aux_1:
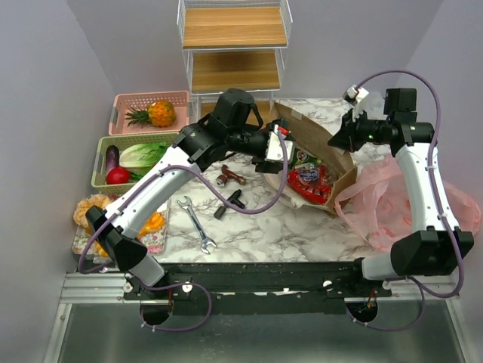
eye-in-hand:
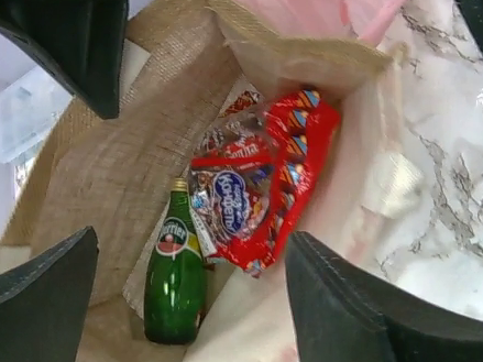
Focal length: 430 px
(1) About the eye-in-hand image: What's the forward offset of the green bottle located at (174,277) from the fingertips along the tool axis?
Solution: 15.2 cm from the fingertips.
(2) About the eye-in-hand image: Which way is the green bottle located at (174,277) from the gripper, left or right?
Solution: The answer is left.
